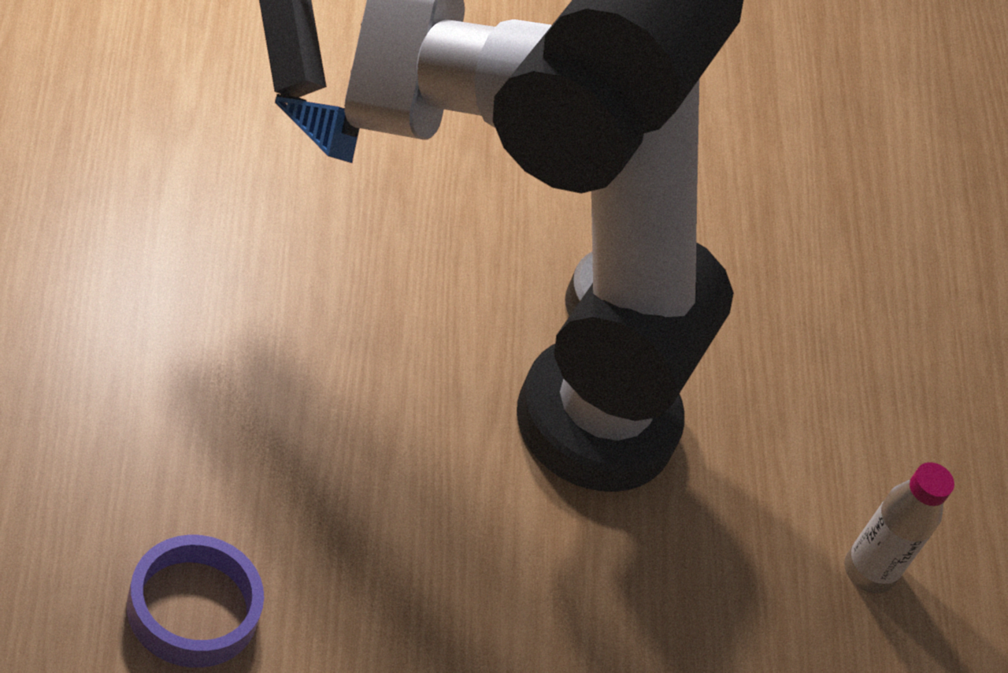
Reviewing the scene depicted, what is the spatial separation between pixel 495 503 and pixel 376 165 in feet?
1.092

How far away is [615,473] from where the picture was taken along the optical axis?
174.0 centimetres

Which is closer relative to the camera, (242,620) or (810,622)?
(242,620)

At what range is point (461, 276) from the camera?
185.7cm

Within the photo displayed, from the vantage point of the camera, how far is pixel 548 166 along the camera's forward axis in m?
1.540

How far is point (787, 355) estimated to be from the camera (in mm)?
1893

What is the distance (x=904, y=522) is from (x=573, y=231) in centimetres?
39.2

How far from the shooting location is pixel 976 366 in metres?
1.939

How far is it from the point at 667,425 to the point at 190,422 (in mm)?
364

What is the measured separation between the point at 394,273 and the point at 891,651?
486 mm

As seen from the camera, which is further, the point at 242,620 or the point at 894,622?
the point at 894,622

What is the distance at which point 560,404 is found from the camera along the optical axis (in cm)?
175.9

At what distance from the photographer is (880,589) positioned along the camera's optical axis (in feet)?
5.792

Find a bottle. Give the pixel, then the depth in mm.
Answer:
[899, 529], 1705 mm

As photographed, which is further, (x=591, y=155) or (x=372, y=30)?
(x=372, y=30)

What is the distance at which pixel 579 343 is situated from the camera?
5.460 ft

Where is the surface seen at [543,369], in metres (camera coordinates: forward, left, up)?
(1.775, -0.031, -0.025)

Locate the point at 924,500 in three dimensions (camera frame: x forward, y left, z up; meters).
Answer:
(1.683, -0.306, -0.119)
